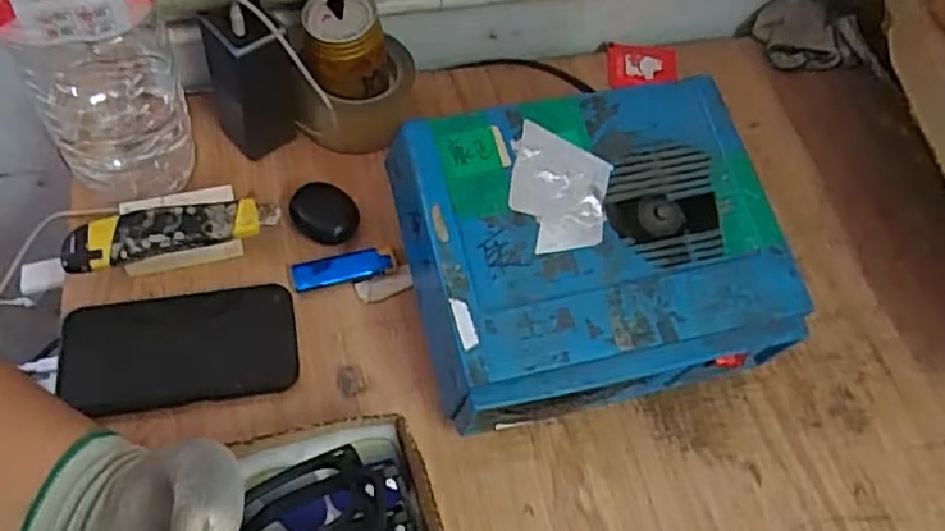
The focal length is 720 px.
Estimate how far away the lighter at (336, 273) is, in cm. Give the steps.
Opposite edges: (290, 281), (394, 258)
Actual size ≈ 8.4 cm
Apparent size = √((394 - 290)² + (281 - 258)²) = 107 px
Depth = focal length × actual size / apparent size = 720 × 8.4 / 107 = 56.5 cm
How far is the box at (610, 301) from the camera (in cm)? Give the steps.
Opposite edges: (413, 288), (772, 207)
Actual size ≈ 25.6 cm
Apparent size = √((772 - 413)² + (288 - 207)²) = 368 px
Depth = focal length × actual size / apparent size = 720 × 25.6 / 368 = 50.1 cm
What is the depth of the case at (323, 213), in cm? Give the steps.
Opposite edges: (287, 213), (359, 213)
Actual size ≈ 5.8 cm
Apparent size = 359 - 287 = 72 px
Depth = focal length × actual size / apparent size = 720 × 5.8 / 72 = 58.0 cm
